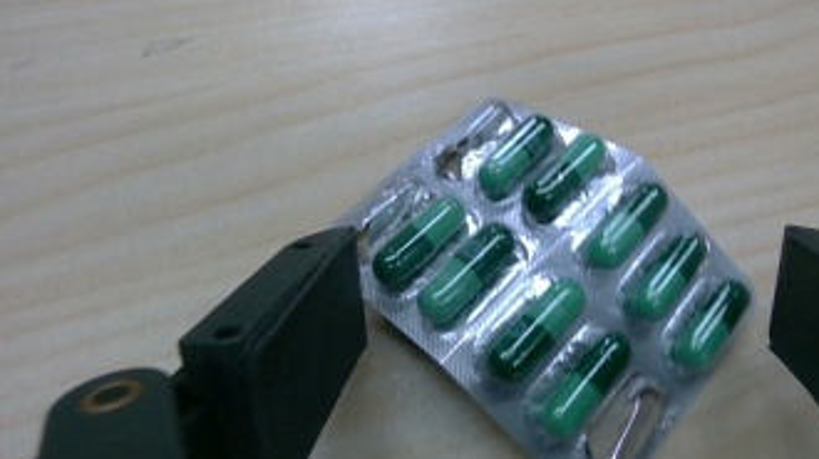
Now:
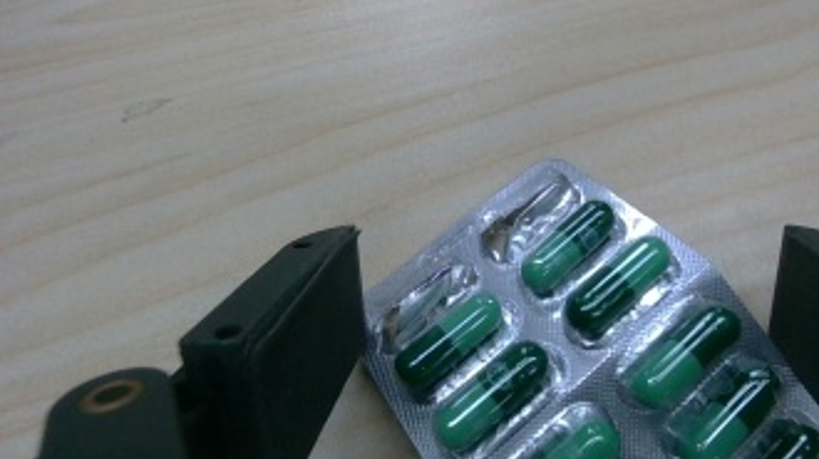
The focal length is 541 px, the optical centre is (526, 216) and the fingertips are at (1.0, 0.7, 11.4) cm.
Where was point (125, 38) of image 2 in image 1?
out of view
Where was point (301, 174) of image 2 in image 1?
[319, 110]
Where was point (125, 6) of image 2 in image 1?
out of view
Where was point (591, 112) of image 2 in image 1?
[586, 71]
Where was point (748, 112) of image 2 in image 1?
[723, 79]
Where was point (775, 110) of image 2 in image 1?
[746, 78]
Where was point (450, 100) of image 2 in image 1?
[458, 55]
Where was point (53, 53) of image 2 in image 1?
out of view
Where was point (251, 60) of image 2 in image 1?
[271, 10]
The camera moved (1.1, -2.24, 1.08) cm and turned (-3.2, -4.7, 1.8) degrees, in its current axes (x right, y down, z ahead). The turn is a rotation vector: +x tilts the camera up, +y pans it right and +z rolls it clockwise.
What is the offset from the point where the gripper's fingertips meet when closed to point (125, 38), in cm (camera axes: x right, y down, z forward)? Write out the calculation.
Same point in image 1: out of view, so can't triangulate
Depth by eye ≈ 14.1 cm
Right of the camera ≈ -10.6 cm
Down from the camera ≈ -4.7 cm
Offset = (right, down, depth) - fingertips = (-10.6, -4.7, 14.1) - (1.0, 0.7, 11.4) = (-11.6, -5.4, 2.7) cm
Between the fingers? no
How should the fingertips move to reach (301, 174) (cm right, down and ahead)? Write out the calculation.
Same point in image 1: (319, 110)
Lens distortion: small
Without the rotation = (319, 110) rotated by (3.2, 4.7, -1.8) degrees = (363, 87)
Disparity in y = 87 - 174 = -87 px
Pixels from centre = 87 - 216 = -129 px
Depth = (focal length · move down - pixels from centre · move ahead) / disparity = (541 · (-2.24) - (-129) · 1.08) / (-87) = (-1211.84 - (-139.32)) / (-87) = -1072.52 / (-87) = 12.3 cm
Right of the camera = (x - centre x) · depth / focal length = (301 - 526) · 12.3 / 541 = -5.1 cm
Down from the camera = (y - centre y) · depth / focal length = (174 - 216) · 12.3 / 541 = -1.0 cm
Offset = (right, down, depth) - fingertips = (-5.1, -1.0, 12.3) - (1.0, 0.7, 11.4) = (-6.1, -1.7, 0.9) cm
Between the fingers? no
